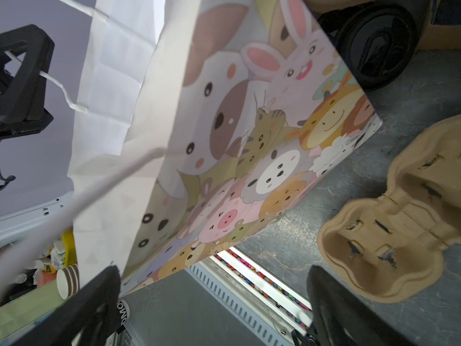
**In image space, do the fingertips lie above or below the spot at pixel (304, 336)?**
above

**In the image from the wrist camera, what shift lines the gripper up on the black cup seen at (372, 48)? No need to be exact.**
18 centimeters right, 10 centimeters up

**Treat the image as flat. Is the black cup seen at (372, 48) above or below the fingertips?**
above

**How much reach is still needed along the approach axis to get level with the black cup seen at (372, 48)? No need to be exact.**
approximately 19 centimeters

